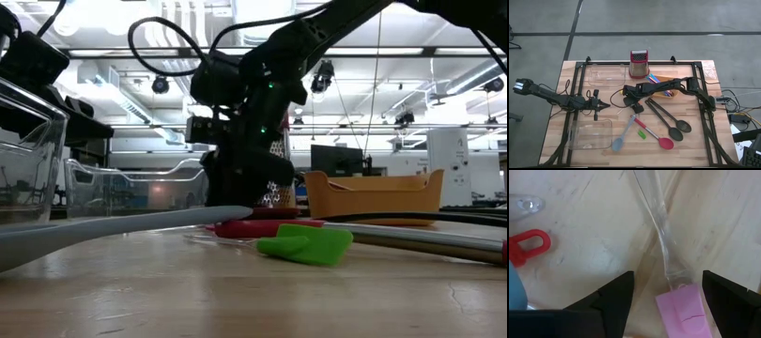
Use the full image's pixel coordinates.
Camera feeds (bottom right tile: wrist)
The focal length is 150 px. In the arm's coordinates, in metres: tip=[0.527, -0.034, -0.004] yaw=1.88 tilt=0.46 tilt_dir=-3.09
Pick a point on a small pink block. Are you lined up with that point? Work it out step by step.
Small pink block: pixel (684, 310)
Where the gripper would land: (669, 278)
Offset right in the image ≈ 0.010 m
Offset up in the image ≈ -0.023 m
Image right, in the arm's axes = (cos(yaw), sin(yaw)) = (cos(1.88), sin(1.88)) = (-0.304, 0.953)
Image up, in the arm's axes = (-sin(yaw), cos(yaw)) = (-0.953, -0.304)
Move = offset right × image right + offset up × image up = 0.010 × (-0.304, 0.953) + (-0.023) × (-0.953, -0.304) = (0.019, 0.017) m
Target = tip + move = (0.527, -0.034) + (0.019, 0.017) = (0.546, -0.017) m
Length of the move = √(0.019² + 0.017²) = 0.025 m
Lined up (within 0.02 m)? 0.025 ≥ 0.02, so no
